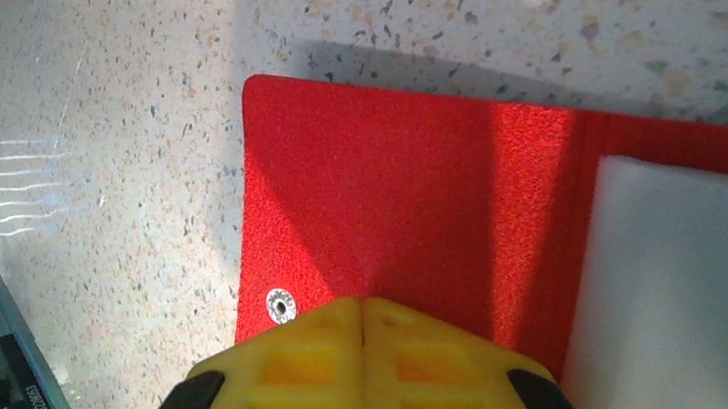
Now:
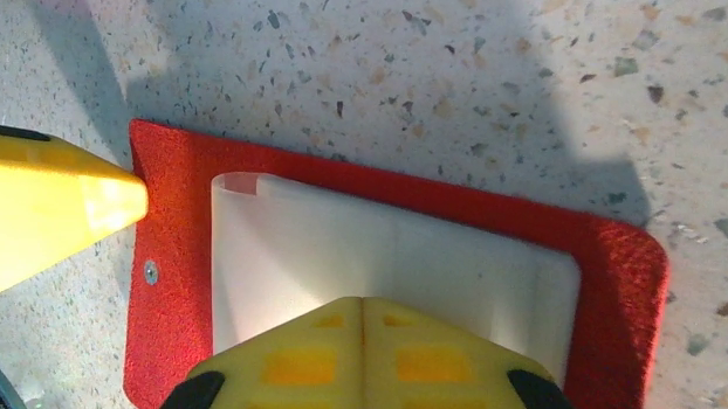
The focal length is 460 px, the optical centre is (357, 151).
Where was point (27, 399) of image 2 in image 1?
[63, 382]
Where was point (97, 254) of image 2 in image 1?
[187, 233]
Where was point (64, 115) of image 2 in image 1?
[165, 57]
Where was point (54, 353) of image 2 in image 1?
[107, 342]
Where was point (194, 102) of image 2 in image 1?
[395, 30]
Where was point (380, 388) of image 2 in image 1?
on the gripper
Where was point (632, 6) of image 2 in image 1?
out of view
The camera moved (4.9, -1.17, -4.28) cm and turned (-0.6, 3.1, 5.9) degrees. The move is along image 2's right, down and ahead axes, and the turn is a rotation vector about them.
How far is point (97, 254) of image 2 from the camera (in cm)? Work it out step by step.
Match in image 1: (187, 233)
Lens distortion: small
Corrected for the turn = (187, 233) rotated by (0.6, -3.1, -5.9) degrees = (168, 248)
Shift in x = 168 - 97 = 71 px
Pixels from centre = 168 - 357 = -189 px
Depth = (focal length × move right - pixels from centre × move ahead) / shift = (460 × 4.9 - (-189) × (-4.28)) / 71 = (2254 - 808.92) / 71 = 1445.08 / 71 = 20.4 cm
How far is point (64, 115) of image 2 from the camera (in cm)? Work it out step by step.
Match in image 1: (165, 57)
Lens distortion: small
Corrected for the turn = (165, 57) rotated by (0.6, -3.1, -5.9) degrees = (125, 72)
Shift in x = 125 - 64 = 61 px
Pixels from centre = 125 - 357 = -232 px
Depth = (focal length × move right - pixels from centre × move ahead) / shift = (460 × 4.9 - (-232) × (-4.28)) / 61 = (2254 - 992.96) / 61 = 1261.04 / 61 = 20.7 cm
